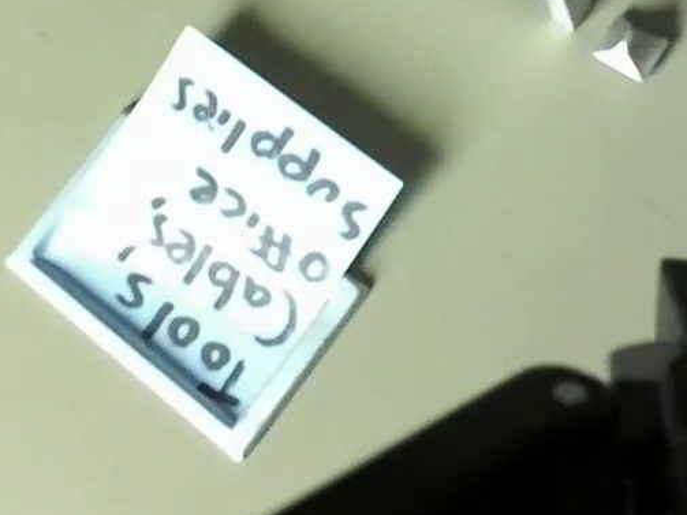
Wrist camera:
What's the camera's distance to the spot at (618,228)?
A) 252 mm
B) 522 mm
A)
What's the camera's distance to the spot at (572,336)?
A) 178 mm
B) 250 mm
B)
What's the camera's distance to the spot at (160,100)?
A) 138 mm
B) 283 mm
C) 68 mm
B)
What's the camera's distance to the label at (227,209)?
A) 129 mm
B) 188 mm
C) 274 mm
C)
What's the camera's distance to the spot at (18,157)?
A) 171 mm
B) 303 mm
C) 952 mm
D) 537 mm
B)
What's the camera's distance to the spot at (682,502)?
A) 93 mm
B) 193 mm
A)
